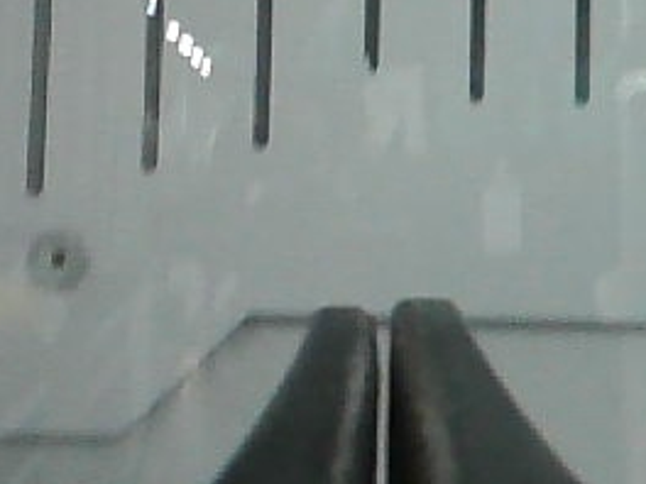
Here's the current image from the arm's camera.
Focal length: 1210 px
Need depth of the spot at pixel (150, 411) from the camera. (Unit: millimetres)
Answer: 1113 mm
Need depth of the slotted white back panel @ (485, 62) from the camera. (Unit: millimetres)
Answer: 1099 mm
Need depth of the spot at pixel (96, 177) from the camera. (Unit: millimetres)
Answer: 1091 mm
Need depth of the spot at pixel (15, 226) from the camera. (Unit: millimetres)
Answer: 1092 mm
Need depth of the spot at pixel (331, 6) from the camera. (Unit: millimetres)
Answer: 1092 mm
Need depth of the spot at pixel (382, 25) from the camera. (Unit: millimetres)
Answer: 1094 mm
